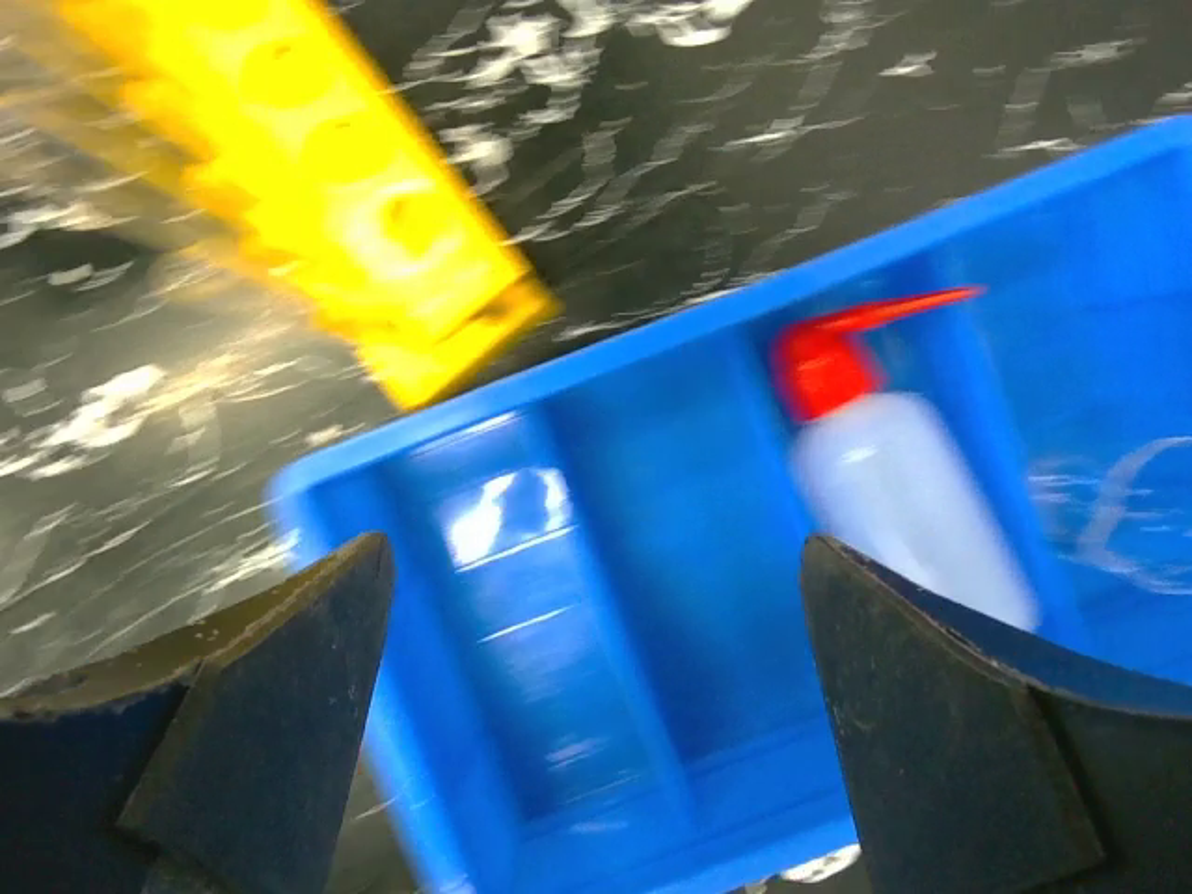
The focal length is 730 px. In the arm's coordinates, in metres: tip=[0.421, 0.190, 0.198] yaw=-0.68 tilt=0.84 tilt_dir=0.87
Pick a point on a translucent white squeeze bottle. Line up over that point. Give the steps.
Translucent white squeeze bottle: at (883, 475)
Going straight down, the gripper lands at: (591, 486)
Error right in the picture: about 0.111 m
Error up in the picture: about 0.007 m
Picture right, in the arm's axes = (cos(yaw), sin(yaw)) = (cos(-0.68), sin(-0.68)) = (0.778, -0.629)
Picture up, in the arm's axes = (-sin(yaw), cos(yaw)) = (0.629, 0.778)
Move = error right * picture right + error up * picture up = 0.111 * (0.778, -0.629) + 0.007 * (0.629, 0.778) = (0.091, -0.064) m
Target = tip + move = (0.421, 0.190) + (0.091, -0.064) = (0.512, 0.126) m
Distance to move = sqrt(0.091^2 + (-0.064)^2) = 0.111 m
Lined up before the move (within 0.02 m)? 0.111 >= 0.02, so no
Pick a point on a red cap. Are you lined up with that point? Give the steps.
Red cap: at (826, 371)
Going straight down, the gripper lands at: (591, 486)
Error right in the picture: about 0.093 m
Error up in the picture: about 0.048 m
Picture right, in the arm's axes = (cos(yaw), sin(yaw)) = (cos(-0.68), sin(-0.68)) = (0.778, -0.629)
Picture up, in the arm's axes = (-sin(yaw), cos(yaw)) = (0.629, 0.778)
Move = error right * picture right + error up * picture up = 0.093 * (0.778, -0.629) + 0.048 * (0.629, 0.778) = (0.103, -0.021) m
Target = tip + move = (0.421, 0.190) + (0.103, -0.021) = (0.524, 0.169) m
Distance to move = sqrt(0.103^2 + (-0.021)^2) = 0.105 m
Lined up (within 0.02 m)? 0.105 >= 0.02, so no
